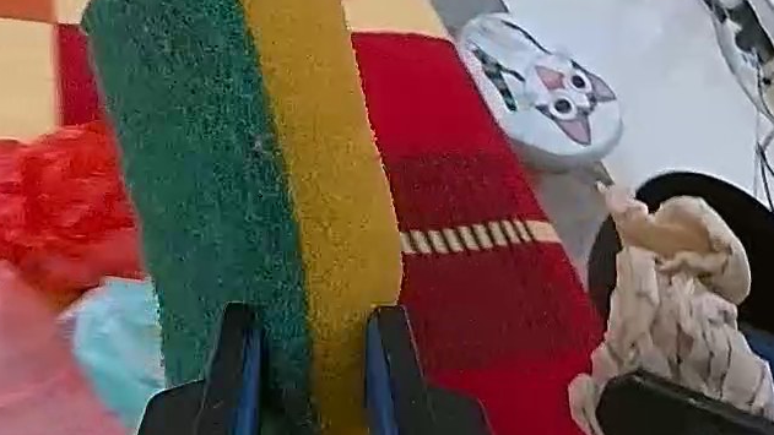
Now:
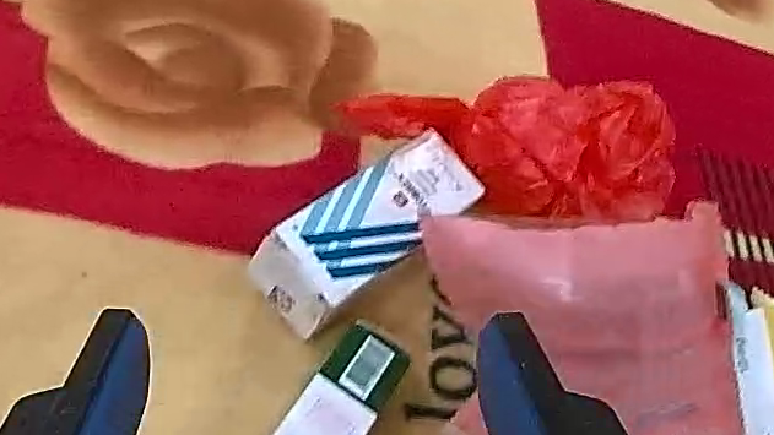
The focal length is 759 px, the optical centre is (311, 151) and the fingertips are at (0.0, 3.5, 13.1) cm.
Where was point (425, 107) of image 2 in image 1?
out of view
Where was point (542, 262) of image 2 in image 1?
out of view
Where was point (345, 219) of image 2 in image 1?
out of view
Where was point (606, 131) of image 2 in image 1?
[48, 182]
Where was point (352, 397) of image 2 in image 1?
out of view
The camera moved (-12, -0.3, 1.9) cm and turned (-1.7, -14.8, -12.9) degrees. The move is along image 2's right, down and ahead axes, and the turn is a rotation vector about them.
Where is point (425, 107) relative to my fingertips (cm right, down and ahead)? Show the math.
Match in image 1: out of view, so can't triangulate
Estimated depth ≈ 24.1 cm
Right of the camera = (x - centre x) · depth / focal length = (425 - 311) · 24.1 / 759 = 3.6 cm
Down from the camera = (y - centre y) · depth / focal length = (107 - 151) · 24.1 / 759 = -1.4 cm
Offset = (right, down, depth) - fingertips = (3.6, -1.4, 24.1) - (0.0, 3.5, 13.1) = (3.6, -4.9, 11.0) cm
Would the fingertips close on that exact spot? no
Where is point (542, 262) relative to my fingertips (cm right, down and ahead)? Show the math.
Match in image 1: out of view, so can't triangulate
Estimated depth ≈ 18.0 cm
Right of the camera ≈ 5.7 cm
Down from the camera ≈ 2.8 cm
Offset = (right, down, depth) - fingertips = (5.7, 2.8, 18.0) - (0.0, 3.5, 13.1) = (5.7, -0.7, 4.9) cm
Would the fingertips close on that exact spot? no
